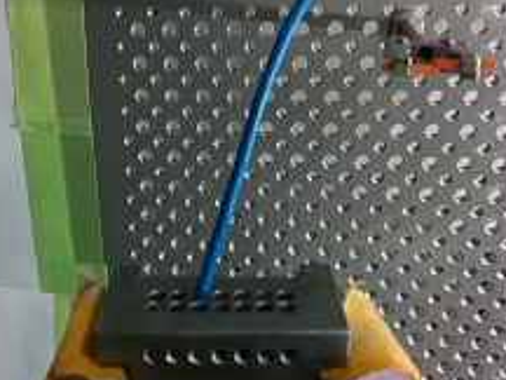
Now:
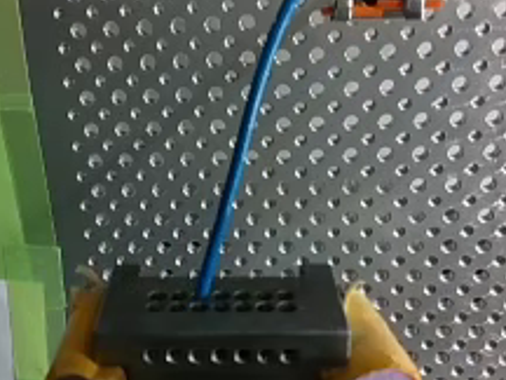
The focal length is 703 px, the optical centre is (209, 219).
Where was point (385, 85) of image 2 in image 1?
[430, 129]
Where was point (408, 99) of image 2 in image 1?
[452, 144]
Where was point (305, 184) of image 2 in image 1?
[348, 218]
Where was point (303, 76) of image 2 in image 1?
[351, 116]
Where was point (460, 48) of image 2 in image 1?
[505, 97]
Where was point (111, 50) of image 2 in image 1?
[169, 83]
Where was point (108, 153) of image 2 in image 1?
[160, 179]
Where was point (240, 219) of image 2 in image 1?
[281, 249]
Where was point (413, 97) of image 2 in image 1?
[457, 142]
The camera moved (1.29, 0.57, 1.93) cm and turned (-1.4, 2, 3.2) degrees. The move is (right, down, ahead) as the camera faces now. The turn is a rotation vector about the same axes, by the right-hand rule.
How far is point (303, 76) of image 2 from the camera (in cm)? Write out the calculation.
Match in image 1: (351, 116)
Lens distortion: small
With the camera's turn undone = (351, 116) rotated by (1.4, -2, -3.2) degrees = (320, 92)
Parallax in x = 320 - 303 = 17 px
Pixels from centre = 320 - 209 = 111 px
Depth = (focal length · move right - pixels from centre · move ahead) / parallax = (703 · 1.29 - 111 · 1.93) / 17 = (906.87 - 214.23) / 17 = 692.64 / 17 = 40.7 cm
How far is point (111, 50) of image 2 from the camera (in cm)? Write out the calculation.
Match in image 1: (169, 83)
Lens distortion: small
With the camera's turn undone = (169, 83) rotated by (1.4, -2, -3.2) degrees = (136, 68)
Parallax in x = 136 - 111 = 25 px
Pixels from centre = 136 - 209 = -73 px
Depth = (focal length · move right - pixels from centre · move ahead) / parallax = (703 · 1.29 - (-73) · 1.93) / 25 = (906.87 - (-140.89)) / 25 = 1047.76 / 25 = 41.9 cm
